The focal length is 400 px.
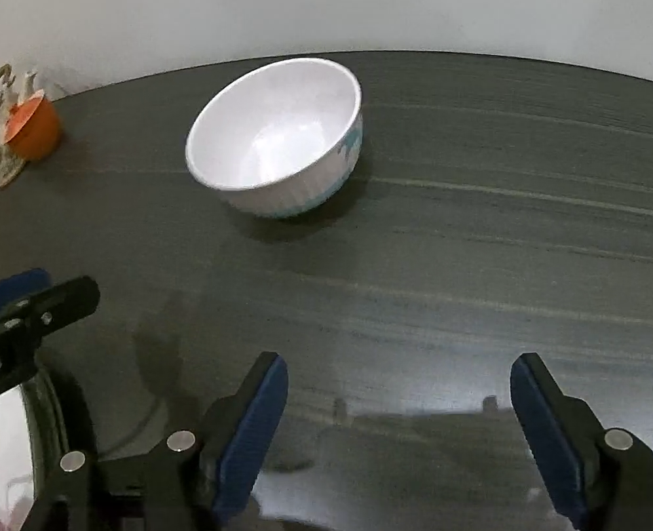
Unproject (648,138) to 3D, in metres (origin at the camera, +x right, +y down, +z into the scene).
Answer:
(0.221, -0.090, 0.208)

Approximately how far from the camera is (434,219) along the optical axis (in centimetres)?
22.7

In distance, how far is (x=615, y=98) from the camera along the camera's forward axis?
231 millimetres

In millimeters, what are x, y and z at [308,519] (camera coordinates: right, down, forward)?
(-14, 126, 175)

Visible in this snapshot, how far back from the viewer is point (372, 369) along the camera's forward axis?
20.0 centimetres

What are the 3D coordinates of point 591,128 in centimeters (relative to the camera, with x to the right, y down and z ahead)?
(18.0, -9.6, 22.5)

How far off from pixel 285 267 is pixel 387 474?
13.0 cm

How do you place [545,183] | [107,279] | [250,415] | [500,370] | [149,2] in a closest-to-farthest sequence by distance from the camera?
[250,415]
[500,370]
[545,183]
[107,279]
[149,2]

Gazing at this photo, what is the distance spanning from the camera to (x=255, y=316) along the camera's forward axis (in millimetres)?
233

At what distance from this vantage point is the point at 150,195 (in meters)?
0.310

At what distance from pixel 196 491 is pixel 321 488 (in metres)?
0.131

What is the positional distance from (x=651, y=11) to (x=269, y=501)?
405 millimetres

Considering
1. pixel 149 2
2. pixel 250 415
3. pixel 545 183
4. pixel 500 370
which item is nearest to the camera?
pixel 250 415

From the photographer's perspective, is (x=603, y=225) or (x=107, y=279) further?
(x=107, y=279)

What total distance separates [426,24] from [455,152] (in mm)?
125

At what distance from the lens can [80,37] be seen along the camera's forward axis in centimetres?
38.0

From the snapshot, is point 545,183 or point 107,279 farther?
point 107,279

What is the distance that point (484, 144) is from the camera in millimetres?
242

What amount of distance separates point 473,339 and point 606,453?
13.2 cm

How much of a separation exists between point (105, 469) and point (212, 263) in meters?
0.192

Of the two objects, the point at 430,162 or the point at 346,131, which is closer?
the point at 346,131

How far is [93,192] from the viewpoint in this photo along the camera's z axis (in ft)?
1.123

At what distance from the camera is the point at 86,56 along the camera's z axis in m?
0.411
